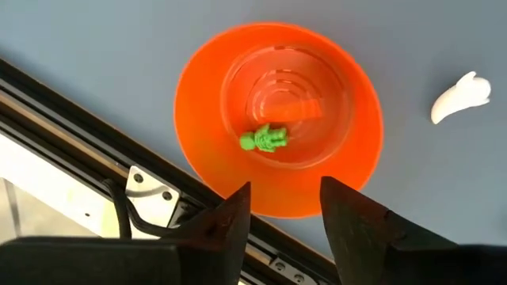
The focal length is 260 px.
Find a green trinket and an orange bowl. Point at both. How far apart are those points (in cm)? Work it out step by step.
Green trinket: at (264, 140), depth ≈ 18.2 cm
Orange bowl: at (198, 158), depth ≈ 17.2 cm
Difference in the image plane ≈ 4.6 cm
Depth difference = 18.2 - 17.2 = 1.0 cm
Distance = √(difference in the image plane² + depth difference²) = √(4.6² + 1.0²) = 4.7 cm
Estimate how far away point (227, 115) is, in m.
0.19
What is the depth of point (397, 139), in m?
0.17
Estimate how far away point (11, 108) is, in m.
0.24
